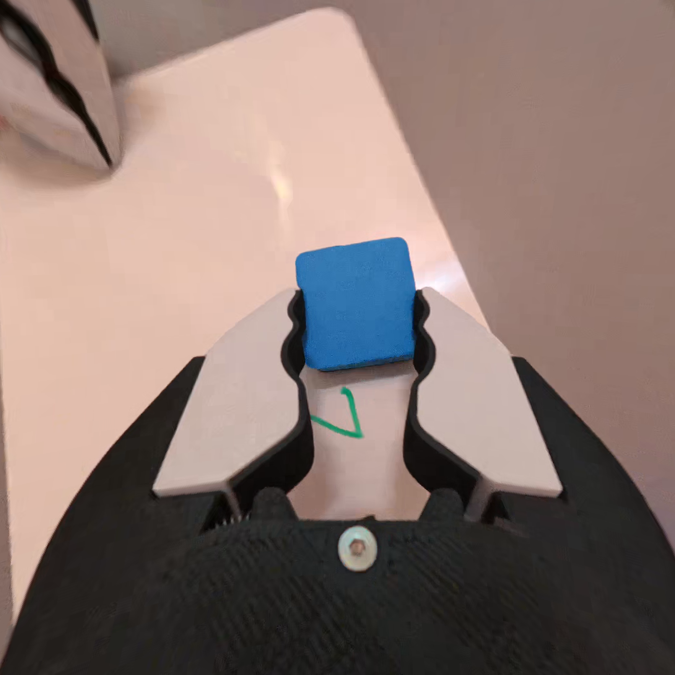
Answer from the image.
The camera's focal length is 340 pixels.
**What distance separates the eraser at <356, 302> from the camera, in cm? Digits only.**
13.8

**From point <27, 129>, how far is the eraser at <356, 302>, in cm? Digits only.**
18.0

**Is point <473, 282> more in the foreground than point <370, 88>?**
Yes

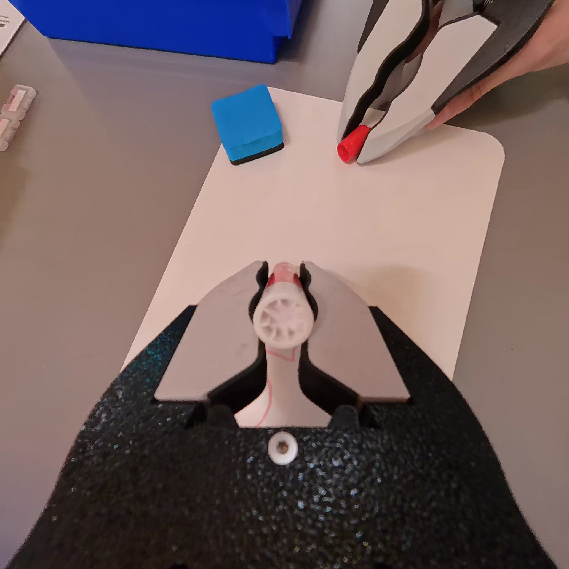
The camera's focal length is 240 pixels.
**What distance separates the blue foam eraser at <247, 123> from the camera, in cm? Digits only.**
19.4

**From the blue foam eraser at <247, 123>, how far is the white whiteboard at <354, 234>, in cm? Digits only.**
12.5

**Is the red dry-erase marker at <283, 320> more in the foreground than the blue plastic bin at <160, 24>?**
Yes

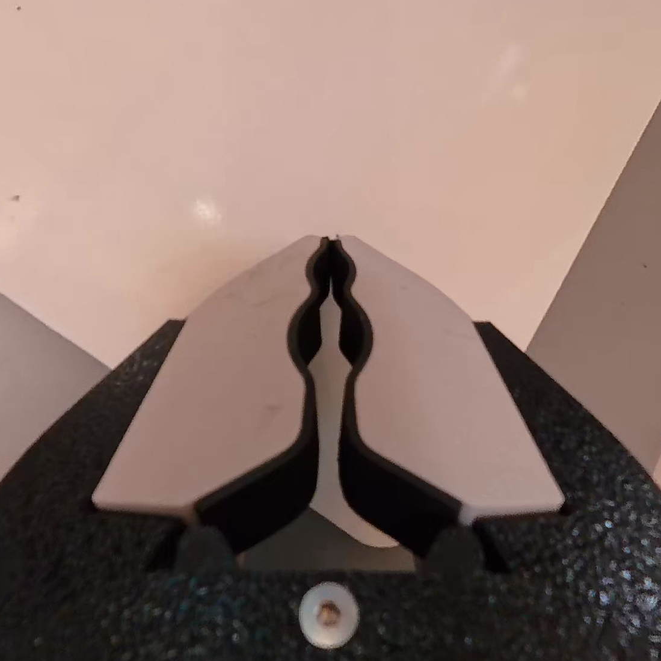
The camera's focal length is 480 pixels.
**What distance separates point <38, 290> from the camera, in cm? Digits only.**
11.6

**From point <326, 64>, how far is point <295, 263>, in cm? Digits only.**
7.6

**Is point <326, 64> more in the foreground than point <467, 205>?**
Yes

